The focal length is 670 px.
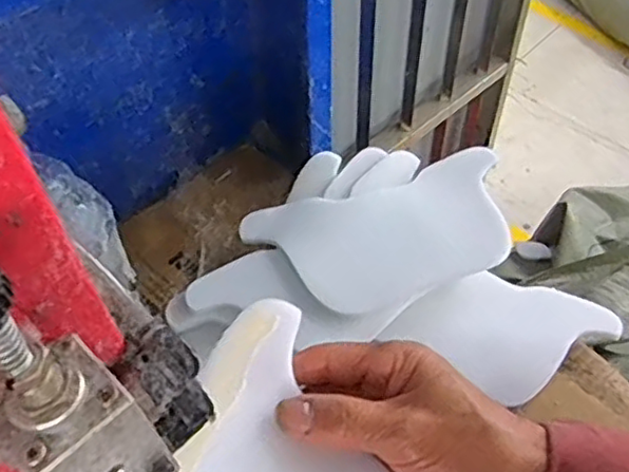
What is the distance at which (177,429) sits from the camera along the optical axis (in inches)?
10.75

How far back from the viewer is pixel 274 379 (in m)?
0.335

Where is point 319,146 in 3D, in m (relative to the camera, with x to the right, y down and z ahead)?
(0.006, -0.086, 0.642)

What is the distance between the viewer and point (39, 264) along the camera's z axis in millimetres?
203

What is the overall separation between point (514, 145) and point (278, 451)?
1.434 meters

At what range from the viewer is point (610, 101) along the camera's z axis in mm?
1732

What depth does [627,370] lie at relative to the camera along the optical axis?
0.657 meters

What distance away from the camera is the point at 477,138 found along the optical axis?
1.280 metres

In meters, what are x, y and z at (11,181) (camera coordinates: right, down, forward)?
(-0.077, -0.014, 0.182)

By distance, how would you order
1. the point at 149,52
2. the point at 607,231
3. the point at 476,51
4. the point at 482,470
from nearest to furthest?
the point at 482,470
the point at 149,52
the point at 607,231
the point at 476,51

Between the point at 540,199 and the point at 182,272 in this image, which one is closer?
the point at 182,272

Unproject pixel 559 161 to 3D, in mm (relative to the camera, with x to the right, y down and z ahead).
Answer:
(611, -186, 1604)

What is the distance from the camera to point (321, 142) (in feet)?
2.104

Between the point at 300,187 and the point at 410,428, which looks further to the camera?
the point at 300,187

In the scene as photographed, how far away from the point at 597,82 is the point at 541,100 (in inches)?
7.66

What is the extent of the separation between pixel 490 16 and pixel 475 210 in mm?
593

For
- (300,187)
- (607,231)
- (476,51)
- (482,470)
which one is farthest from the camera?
(476,51)

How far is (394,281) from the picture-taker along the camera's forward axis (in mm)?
587

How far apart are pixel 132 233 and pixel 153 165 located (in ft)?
0.227

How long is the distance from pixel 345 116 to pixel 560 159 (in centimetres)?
85.7

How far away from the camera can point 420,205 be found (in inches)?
24.95

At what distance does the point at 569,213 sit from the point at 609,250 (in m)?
0.079
